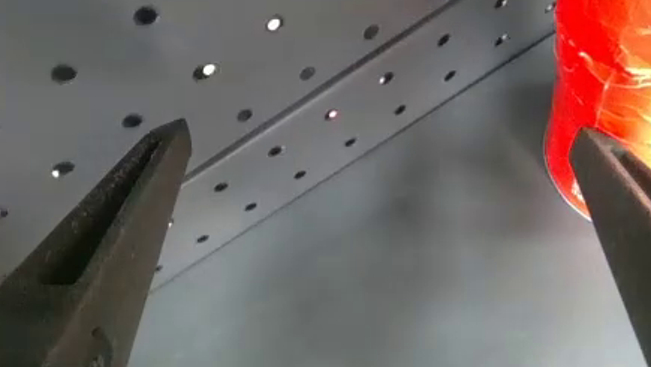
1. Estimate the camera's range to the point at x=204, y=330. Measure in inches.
8.0 in
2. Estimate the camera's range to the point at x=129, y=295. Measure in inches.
3.7 in
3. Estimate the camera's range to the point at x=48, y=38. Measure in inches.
4.4 in
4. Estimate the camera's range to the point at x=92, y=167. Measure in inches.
5.9 in
